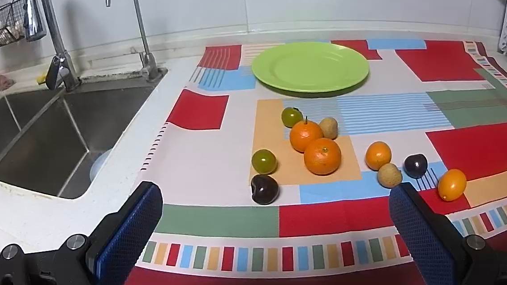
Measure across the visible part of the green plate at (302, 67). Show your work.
Physical size ≈ 21.7 cm
Edge pixels: (251, 67), (368, 67)
Size in the image = 368 - 251 = 117 px
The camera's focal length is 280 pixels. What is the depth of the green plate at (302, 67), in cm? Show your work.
Depth = focal length × physical size / size in the image = 280 × 21.7 / 117 = 51.9 cm
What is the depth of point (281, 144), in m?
0.35
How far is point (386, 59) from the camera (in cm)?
55.2
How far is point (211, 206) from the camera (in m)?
0.27
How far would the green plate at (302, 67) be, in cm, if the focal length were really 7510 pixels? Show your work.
Depth = focal length × physical size / size in the image = 7510 × 21.7 / 117 = 1392.9 cm
